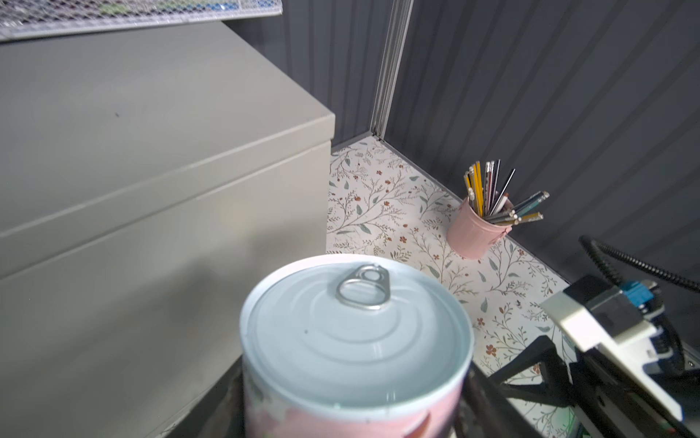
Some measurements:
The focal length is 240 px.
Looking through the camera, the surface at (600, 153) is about 45 centimetres away.
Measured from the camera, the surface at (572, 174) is 50 centimetres away.
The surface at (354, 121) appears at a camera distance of 77 centimetres.
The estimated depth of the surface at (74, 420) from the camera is 20 centimetres.
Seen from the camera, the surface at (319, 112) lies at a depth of 19 centimetres.
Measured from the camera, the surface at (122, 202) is 13 centimetres away.
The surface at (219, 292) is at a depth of 23 centimetres.
